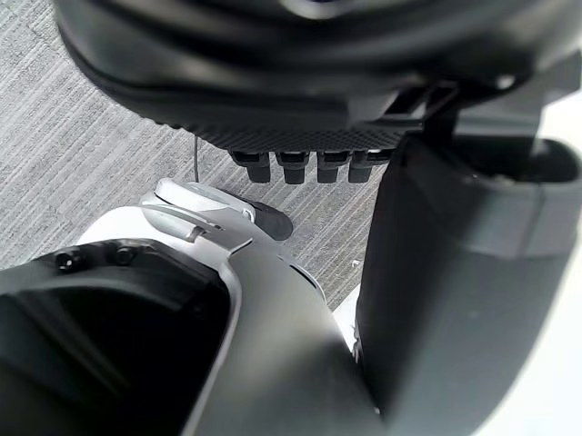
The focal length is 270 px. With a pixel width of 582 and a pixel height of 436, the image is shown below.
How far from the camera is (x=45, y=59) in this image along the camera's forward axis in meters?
0.505

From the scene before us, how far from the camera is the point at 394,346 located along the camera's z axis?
65mm

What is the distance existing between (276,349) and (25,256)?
739 mm

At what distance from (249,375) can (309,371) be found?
0.055 ft

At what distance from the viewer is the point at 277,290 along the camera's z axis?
3.68 inches

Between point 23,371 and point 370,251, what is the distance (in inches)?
3.08

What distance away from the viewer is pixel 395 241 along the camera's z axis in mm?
62

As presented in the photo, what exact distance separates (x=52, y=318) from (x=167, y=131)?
1.940ft

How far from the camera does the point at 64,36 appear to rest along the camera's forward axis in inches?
1.90

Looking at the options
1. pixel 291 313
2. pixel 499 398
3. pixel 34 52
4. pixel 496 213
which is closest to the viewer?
pixel 496 213

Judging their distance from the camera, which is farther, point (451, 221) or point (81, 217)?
point (81, 217)

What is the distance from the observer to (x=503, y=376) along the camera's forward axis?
0.060m

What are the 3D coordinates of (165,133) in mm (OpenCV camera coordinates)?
(-287, -202, 559)

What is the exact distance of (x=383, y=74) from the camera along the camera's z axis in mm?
47

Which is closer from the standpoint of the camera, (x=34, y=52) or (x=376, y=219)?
(x=376, y=219)

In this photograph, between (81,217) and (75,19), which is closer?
(75,19)

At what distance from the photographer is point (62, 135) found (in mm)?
528

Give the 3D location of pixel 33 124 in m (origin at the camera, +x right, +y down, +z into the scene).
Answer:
(-0.529, -0.209, 0.516)

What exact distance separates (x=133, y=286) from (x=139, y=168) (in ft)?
1.926

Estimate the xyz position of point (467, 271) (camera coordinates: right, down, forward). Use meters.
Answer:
(0.029, 0.007, 0.048)

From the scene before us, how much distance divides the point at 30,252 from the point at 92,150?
246 mm

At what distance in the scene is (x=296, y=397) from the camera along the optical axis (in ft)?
0.208

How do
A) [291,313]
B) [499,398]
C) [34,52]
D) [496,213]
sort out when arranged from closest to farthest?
[496,213] < [499,398] < [291,313] < [34,52]
